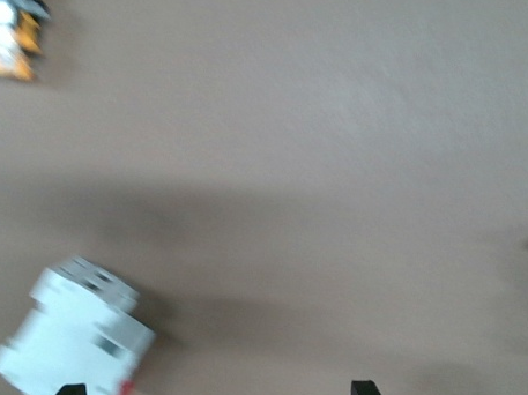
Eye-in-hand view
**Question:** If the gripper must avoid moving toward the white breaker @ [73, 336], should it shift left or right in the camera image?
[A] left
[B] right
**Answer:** [B] right

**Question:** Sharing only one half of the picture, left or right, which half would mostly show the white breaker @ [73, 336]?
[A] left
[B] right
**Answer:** [A] left

